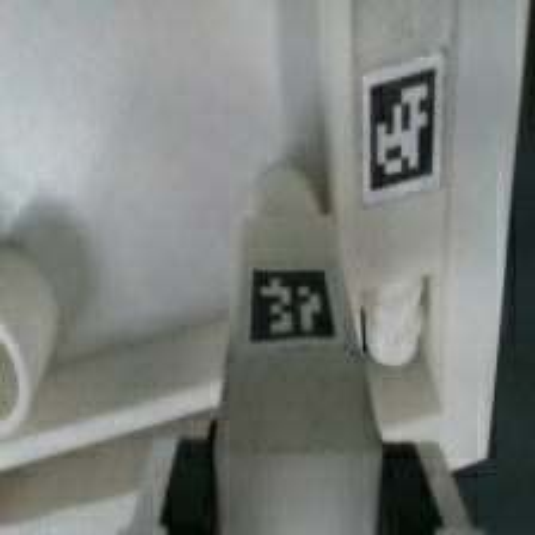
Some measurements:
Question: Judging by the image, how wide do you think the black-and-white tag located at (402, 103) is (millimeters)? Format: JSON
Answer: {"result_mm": 25}

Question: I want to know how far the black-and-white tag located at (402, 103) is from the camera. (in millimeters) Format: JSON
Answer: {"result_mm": 118}

